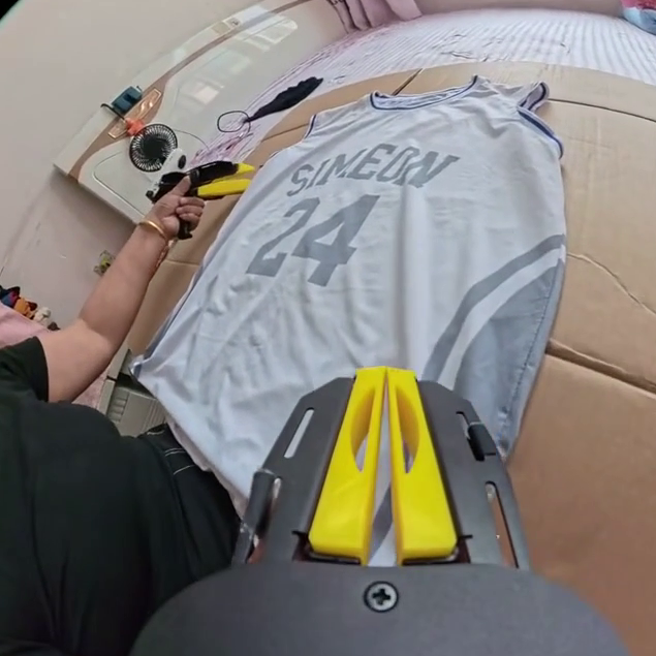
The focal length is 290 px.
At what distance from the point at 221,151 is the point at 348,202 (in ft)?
3.332

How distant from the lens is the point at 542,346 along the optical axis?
17.5 cm

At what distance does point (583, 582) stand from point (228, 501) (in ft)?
1.221

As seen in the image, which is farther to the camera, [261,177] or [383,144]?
[261,177]

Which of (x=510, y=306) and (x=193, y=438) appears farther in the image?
(x=193, y=438)

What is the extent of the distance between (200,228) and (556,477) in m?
0.814

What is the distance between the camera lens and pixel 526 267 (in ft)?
0.687

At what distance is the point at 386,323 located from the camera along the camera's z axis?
26.0 centimetres

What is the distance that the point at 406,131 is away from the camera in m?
0.396

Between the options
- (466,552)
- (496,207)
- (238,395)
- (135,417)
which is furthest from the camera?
(135,417)

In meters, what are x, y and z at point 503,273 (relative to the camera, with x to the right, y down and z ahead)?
(0.147, -0.052, 0.219)

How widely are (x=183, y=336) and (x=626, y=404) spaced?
22.58 inches

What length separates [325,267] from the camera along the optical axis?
33.9 centimetres

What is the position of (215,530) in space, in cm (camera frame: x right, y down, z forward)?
(-14.6, 23.0, 28.3)

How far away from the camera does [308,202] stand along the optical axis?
0.431 metres

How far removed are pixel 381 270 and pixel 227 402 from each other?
235mm

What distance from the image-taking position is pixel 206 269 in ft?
1.743

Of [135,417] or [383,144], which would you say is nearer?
[383,144]

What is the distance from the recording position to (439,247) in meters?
0.267

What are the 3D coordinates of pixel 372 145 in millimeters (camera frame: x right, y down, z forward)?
(58, -293, 419)

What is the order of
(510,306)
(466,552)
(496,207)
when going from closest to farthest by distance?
(466,552), (510,306), (496,207)

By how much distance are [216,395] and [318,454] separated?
1.047ft

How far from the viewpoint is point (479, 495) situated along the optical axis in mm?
57
